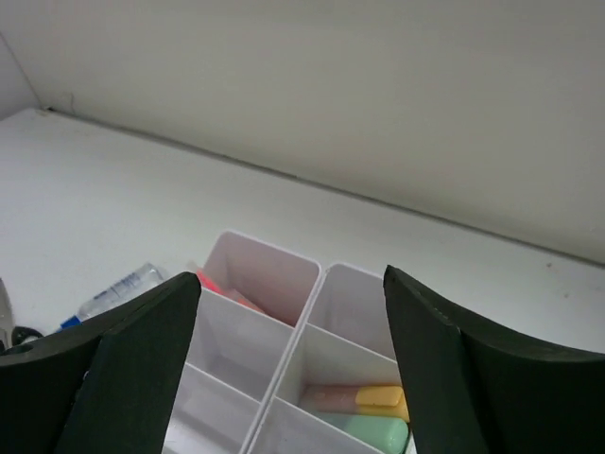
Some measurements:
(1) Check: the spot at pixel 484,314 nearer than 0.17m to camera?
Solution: no
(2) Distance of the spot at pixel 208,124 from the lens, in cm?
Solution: 62.3cm
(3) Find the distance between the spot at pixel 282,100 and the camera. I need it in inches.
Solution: 20.7in
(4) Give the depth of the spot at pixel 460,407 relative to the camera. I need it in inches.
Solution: 3.1in
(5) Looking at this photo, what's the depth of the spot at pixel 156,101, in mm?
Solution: 642mm
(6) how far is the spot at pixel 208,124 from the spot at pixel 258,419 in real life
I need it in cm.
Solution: 49.9cm
